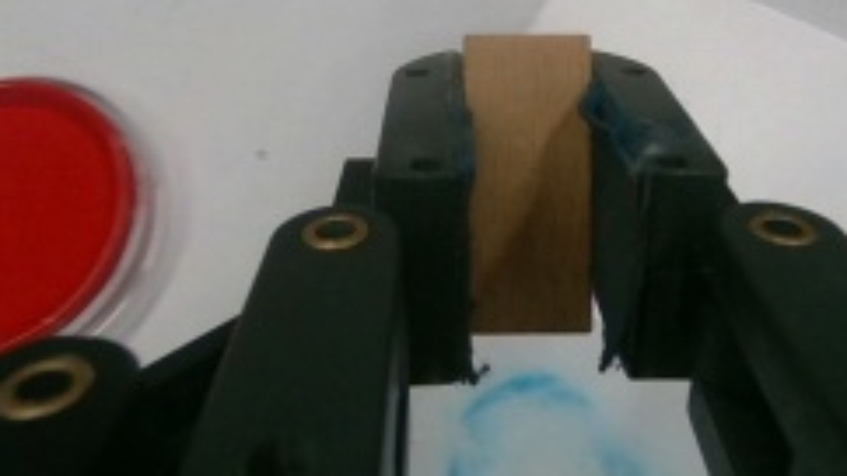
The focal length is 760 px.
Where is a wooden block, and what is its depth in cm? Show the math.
Location: (526, 71)
Edge pixels: (528, 36), (528, 330)
Apparent span = 330 - 36 = 294 px
Actual span ≈ 4.0 cm
Depth = focal length · actual span / apparent span = 760 · 4.0 / 294 = 10.3 cm
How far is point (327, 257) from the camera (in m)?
0.073
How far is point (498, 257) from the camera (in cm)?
10.3
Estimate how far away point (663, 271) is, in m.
0.085
